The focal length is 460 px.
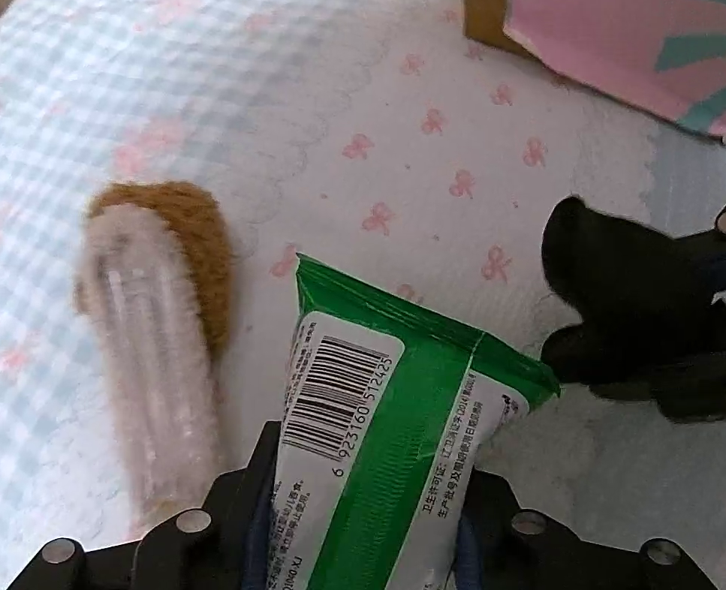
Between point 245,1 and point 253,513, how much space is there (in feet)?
1.05

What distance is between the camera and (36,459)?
0.15 metres

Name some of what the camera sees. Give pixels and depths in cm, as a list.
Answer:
- green wipes pack (362,474): 9.9 cm
- pink cardboard box (632,10): 15.7 cm
- brown-and-white plush slipper (158,303): 14.9 cm
- checked tablecloth (61,84): 24.4 cm

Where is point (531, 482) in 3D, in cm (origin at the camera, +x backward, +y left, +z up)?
(-13.9, -5.7, -6.2)

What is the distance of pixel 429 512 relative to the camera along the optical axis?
92mm

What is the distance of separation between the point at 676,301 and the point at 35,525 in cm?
24.7

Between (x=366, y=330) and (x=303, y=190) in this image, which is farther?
(x=303, y=190)

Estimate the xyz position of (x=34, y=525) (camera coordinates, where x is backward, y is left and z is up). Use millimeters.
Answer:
(-139, 139, -94)

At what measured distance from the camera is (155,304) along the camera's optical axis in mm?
149

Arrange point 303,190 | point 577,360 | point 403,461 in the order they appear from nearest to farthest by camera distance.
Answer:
point 403,461 → point 577,360 → point 303,190

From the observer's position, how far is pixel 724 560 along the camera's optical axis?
11.3 cm

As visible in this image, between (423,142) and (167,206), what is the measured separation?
0.12 meters

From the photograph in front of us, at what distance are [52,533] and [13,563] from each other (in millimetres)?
32

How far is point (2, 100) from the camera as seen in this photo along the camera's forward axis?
23.2 cm

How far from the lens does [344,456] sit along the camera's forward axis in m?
0.10

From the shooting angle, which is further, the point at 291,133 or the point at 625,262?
the point at 291,133

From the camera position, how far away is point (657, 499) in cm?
13.1

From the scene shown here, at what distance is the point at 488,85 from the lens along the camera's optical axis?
0.22 meters
